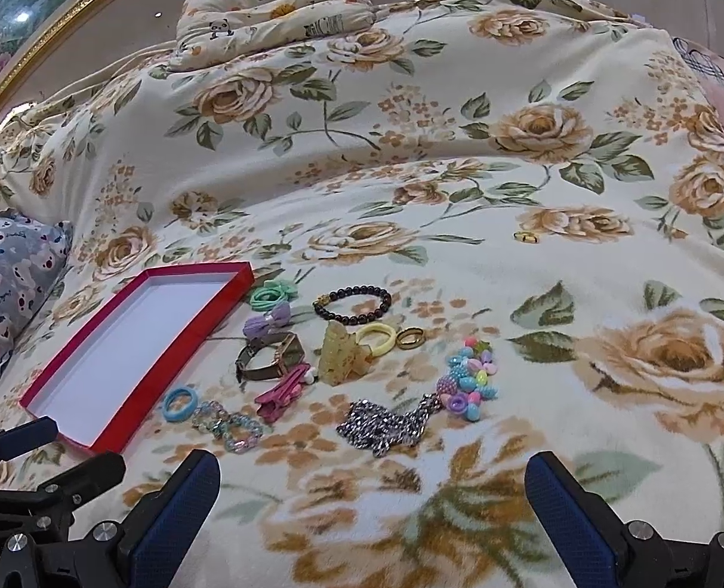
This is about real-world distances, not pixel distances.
how far away is the spot at x=649, y=414 from the spot at x=247, y=359
Answer:
around 31.0 cm
how far away is the spot at x=576, y=443 from the spot at x=314, y=157
Answer:
around 62.0 cm
how far away is the spot at x=148, y=308 from the spot at x=258, y=327
Answer:
around 23.7 cm
